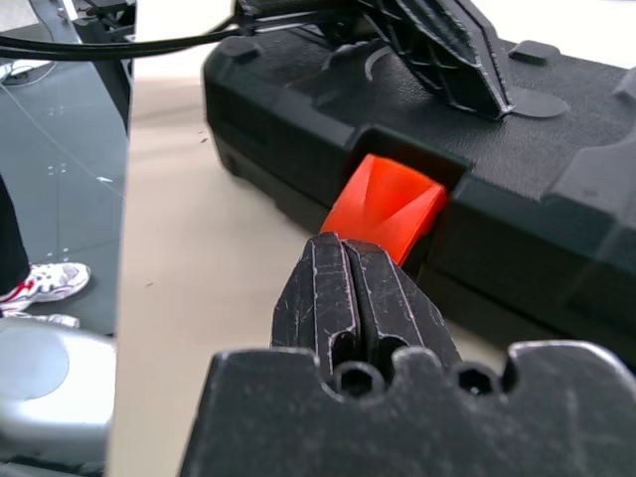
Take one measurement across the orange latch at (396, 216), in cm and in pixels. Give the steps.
Actual size ≈ 2.8 cm
Endpoints: (344, 187), (427, 234)
Size in the image = sqrt((427 - 344)^2 + (234 - 187)^2) = 95 px
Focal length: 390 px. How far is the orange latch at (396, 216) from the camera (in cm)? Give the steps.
Depth = focal length * actual size / size in the image = 390 * 2.8 / 95 = 11.5 cm
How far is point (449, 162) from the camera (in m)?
0.118
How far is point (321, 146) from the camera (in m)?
0.137
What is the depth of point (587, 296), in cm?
10.5
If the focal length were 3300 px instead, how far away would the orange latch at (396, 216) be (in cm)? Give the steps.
Depth = focal length * actual size / size in the image = 3300 * 2.8 / 95 = 97.3 cm
